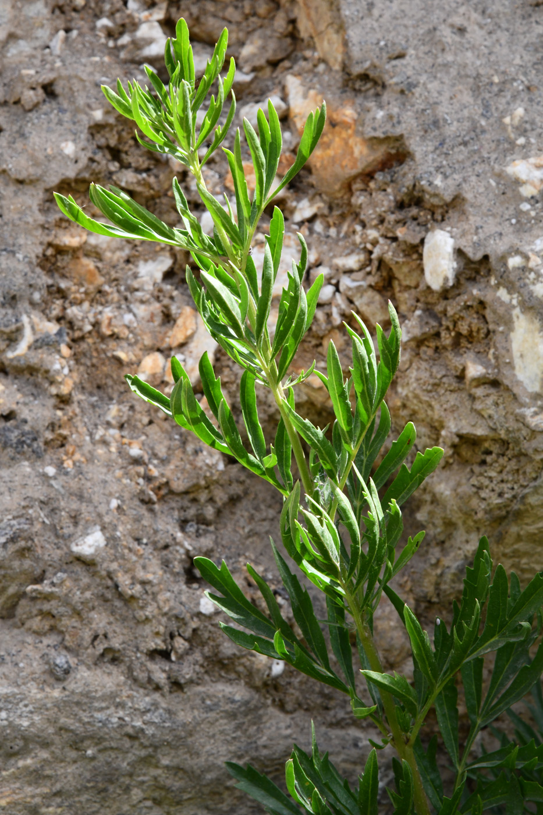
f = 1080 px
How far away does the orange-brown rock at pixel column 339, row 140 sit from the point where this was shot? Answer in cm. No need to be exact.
Looks like 47 centimetres.
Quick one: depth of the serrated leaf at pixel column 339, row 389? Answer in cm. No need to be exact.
36 centimetres, roughly.
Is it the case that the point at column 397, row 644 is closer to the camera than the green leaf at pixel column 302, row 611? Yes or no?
No.
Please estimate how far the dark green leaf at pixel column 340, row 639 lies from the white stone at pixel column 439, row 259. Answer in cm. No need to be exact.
Close to 16 centimetres.
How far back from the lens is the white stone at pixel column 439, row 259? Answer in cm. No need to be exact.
I'd say 44 centimetres.
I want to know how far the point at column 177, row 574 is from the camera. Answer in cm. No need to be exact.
About 45 centimetres from the camera.
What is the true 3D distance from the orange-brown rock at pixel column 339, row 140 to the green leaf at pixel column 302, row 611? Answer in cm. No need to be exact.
About 21 centimetres apart.
